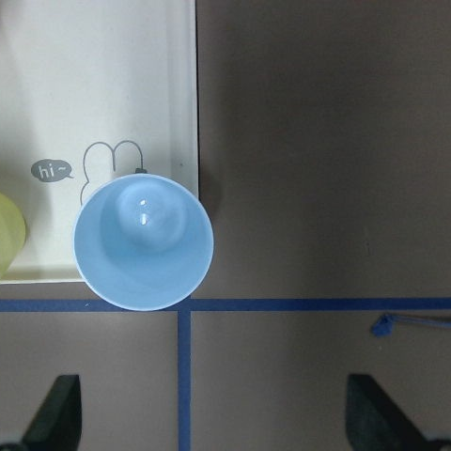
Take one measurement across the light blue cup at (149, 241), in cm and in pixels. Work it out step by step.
True size ≈ 7.6 cm
Edge pixels: (73, 241), (213, 241)
Size in pixels = 213 - 73 = 140 px
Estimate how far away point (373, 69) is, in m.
0.29
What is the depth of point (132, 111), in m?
0.29
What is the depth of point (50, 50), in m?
0.28
